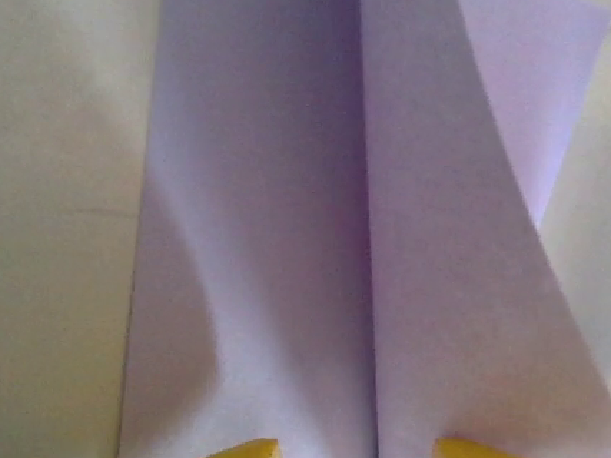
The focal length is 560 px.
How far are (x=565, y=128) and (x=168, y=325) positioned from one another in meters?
0.108

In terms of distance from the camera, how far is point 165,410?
0.081m

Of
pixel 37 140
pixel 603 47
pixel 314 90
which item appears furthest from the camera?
pixel 603 47

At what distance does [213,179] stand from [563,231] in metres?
0.114

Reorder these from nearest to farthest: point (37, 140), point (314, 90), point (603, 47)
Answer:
point (37, 140), point (314, 90), point (603, 47)

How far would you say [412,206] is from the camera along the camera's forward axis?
0.084 m

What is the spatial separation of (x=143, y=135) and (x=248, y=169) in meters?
0.016

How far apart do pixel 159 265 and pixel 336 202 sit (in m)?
0.031

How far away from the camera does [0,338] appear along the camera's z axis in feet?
0.209

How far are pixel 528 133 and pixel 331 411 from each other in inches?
2.95

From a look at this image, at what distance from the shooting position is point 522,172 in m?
0.128

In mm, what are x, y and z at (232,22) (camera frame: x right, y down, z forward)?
(-9, -25, 71)

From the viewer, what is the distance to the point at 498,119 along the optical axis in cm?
11.5

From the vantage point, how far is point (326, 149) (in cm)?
8.7

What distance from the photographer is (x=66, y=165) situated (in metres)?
0.063

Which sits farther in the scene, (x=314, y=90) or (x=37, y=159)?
(x=314, y=90)

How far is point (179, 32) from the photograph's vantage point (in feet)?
0.220

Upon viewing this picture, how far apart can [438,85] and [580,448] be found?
0.061m

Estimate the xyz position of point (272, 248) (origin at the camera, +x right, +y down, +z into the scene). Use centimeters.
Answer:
(-0.5, 0.3, 8.5)

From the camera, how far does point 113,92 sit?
0.211 ft

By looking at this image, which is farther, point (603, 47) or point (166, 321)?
point (603, 47)

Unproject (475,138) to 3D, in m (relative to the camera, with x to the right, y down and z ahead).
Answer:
(0.024, -0.013, 0.077)

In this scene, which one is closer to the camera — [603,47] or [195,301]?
[195,301]
